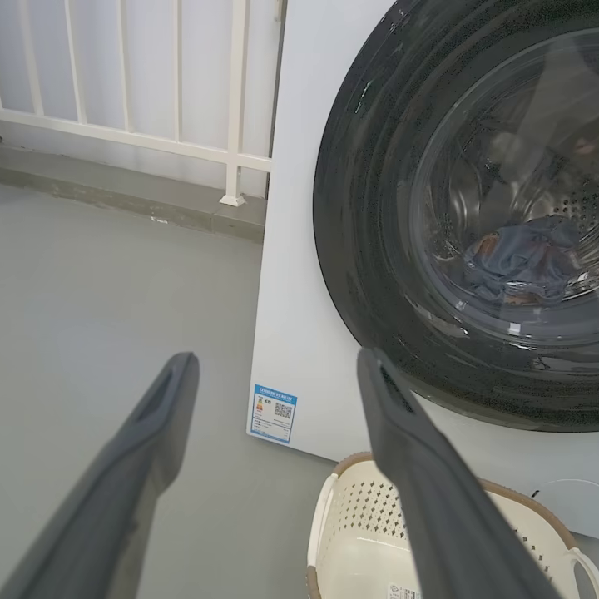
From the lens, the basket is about 49.8 centimeters away.
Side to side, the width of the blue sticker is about 6.2 centimeters.
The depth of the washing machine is 37.1 centimeters.
